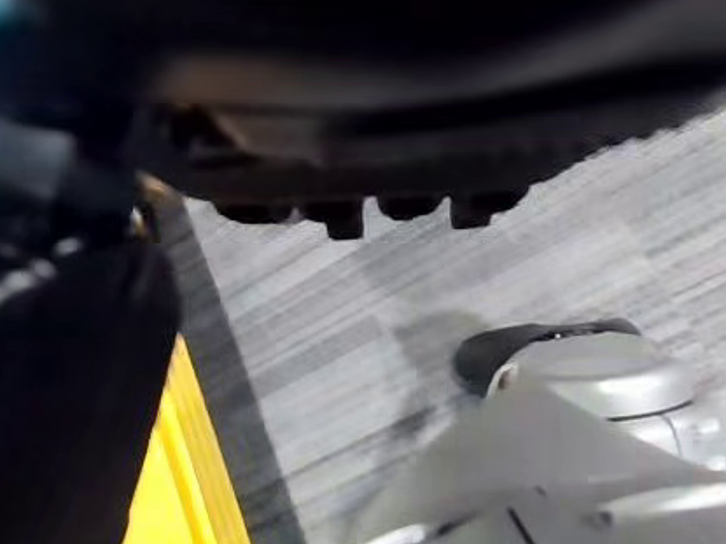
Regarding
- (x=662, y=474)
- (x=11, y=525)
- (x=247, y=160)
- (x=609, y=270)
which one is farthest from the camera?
(x=609, y=270)

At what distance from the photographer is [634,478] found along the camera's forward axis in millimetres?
128

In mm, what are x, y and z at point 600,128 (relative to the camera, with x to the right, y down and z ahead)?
(26, -16, 62)

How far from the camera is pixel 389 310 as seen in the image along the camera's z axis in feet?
2.014

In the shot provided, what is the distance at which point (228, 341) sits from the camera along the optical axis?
65.9 centimetres

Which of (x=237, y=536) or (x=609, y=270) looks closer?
(x=237, y=536)

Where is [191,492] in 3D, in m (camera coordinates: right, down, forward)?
(-0.149, 0.194, 0.440)

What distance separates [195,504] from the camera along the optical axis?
436mm

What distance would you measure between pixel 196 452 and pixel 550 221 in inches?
17.97

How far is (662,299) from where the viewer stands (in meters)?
0.590

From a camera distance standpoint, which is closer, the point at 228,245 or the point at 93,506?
the point at 93,506

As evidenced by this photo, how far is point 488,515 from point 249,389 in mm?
562

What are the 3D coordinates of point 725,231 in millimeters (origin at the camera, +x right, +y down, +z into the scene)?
(371, -39, 585)

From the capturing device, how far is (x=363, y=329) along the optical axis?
0.618 metres

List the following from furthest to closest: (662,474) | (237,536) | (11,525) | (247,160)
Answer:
(237,536), (662,474), (247,160), (11,525)

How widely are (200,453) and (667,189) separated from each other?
553 millimetres

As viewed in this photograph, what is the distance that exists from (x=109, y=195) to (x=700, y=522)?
0.118 m

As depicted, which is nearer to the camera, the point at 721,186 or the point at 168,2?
the point at 168,2

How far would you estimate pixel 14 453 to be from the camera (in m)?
0.040

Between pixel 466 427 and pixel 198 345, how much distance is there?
1.773 feet

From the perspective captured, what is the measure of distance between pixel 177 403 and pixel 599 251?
47.5cm

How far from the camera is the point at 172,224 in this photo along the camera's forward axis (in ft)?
2.290

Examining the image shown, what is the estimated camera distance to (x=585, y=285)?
0.611m
